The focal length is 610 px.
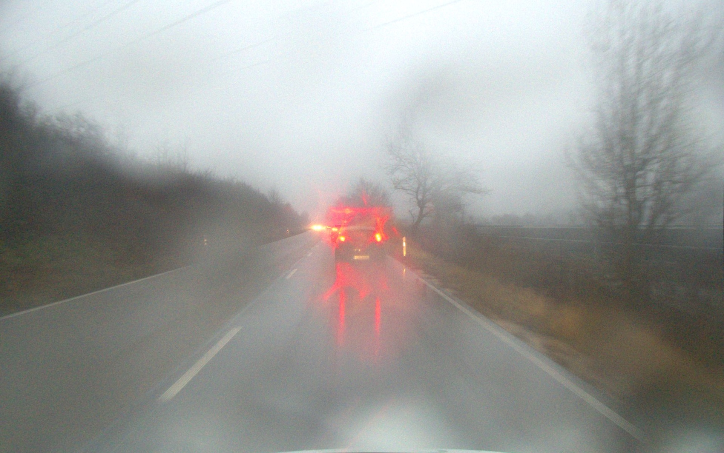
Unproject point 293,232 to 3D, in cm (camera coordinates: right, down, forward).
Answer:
(-966, 122, 7868)

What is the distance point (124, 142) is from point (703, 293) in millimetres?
25558

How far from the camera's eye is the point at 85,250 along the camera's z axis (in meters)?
22.3

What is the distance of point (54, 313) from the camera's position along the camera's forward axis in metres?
11.0

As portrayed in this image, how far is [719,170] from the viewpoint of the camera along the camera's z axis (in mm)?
13753

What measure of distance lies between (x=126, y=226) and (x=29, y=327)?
20087 millimetres

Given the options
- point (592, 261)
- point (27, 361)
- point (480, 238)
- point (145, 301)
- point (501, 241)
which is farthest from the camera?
point (480, 238)

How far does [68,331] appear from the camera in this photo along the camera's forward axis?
882 cm

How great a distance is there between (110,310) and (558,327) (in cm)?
764

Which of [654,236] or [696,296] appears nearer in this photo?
[696,296]

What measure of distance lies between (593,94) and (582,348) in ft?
36.2

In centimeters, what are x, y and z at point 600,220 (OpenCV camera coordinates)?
(618, -7, 1620)

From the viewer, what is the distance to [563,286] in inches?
799

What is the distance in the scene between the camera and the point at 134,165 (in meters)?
29.5

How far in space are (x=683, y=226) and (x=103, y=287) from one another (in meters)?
13.7

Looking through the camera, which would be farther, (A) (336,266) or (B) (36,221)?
(B) (36,221)

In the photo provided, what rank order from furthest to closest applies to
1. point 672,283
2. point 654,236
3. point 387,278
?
1. point 387,278
2. point 654,236
3. point 672,283

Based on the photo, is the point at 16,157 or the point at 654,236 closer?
the point at 654,236

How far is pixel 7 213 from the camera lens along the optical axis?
1902 centimetres

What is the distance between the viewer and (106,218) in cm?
2584

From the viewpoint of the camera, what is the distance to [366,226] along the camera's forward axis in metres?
19.0

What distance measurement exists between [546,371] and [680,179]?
10017mm

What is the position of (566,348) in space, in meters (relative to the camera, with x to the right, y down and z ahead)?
(2.65, 1.59, 8.11)
